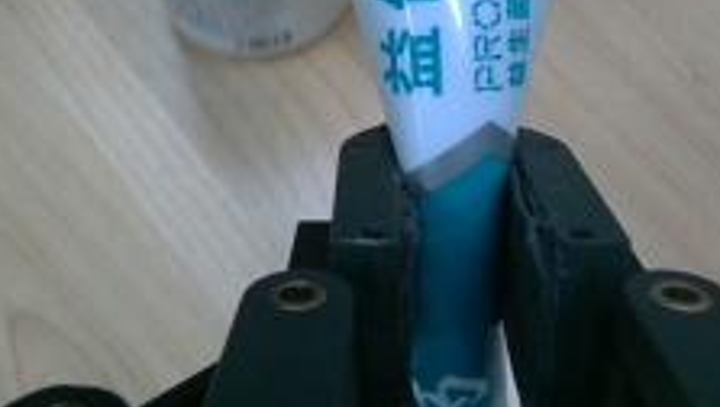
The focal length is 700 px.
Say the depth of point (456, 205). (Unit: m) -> 0.090
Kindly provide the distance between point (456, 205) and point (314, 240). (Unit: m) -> 0.018
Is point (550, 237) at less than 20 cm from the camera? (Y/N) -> Y
